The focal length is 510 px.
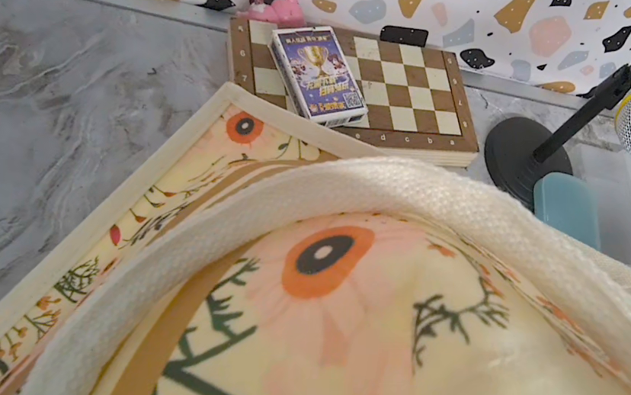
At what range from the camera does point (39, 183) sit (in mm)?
422

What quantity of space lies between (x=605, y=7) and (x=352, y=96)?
0.327m

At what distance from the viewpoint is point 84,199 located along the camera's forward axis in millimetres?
424

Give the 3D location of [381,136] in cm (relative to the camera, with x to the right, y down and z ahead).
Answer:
(6.5, -5.2, 48.1)

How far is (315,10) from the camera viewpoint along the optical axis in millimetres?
555

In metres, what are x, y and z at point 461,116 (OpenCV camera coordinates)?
(0.154, -0.078, 0.518)

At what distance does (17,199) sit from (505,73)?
52.3cm

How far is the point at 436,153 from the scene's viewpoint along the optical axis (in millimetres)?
495

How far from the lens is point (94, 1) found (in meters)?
0.501

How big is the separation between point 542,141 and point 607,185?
0.313ft

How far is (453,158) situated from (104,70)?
316mm

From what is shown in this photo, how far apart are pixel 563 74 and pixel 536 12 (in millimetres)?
120

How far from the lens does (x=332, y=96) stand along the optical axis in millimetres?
461

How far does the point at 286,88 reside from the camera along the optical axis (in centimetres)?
47.2

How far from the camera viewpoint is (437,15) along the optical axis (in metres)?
0.557

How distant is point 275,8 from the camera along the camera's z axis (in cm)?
52.7

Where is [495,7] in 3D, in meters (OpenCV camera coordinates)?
(0.201, -0.196, 0.546)

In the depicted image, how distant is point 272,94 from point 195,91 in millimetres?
69
